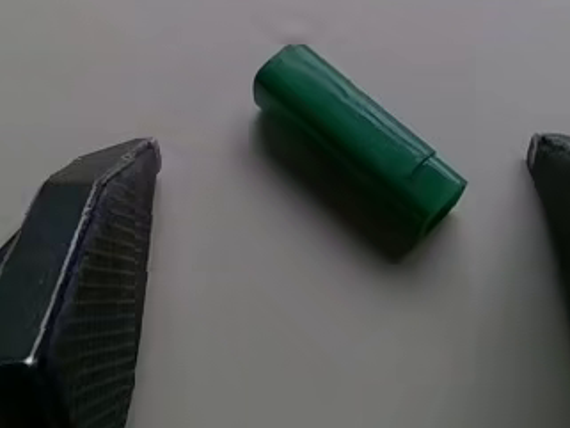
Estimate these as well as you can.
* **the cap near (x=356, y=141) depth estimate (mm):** 94
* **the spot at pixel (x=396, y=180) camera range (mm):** 92
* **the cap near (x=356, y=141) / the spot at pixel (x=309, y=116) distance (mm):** 7
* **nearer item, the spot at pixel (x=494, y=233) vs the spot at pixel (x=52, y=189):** spot at pixel (x=52, y=189)
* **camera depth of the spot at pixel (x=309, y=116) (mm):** 96
